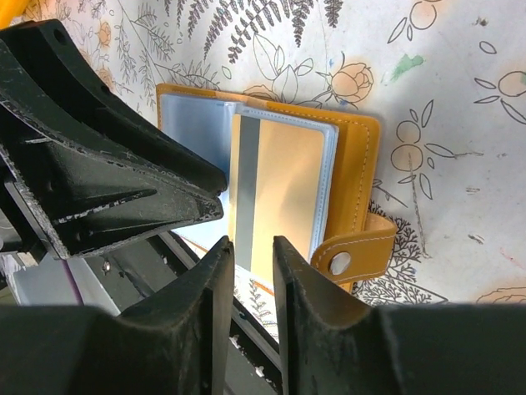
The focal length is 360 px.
If the image were displayed upside down on a monitor, which of the snap at (340, 263) or the tan credit card at (288, 190) would a viewer see further up the screen? The snap
If the image is revealed gradually from the bottom up, which of the tan credit card at (288, 190) or the snap at (340, 263) appears first? The snap
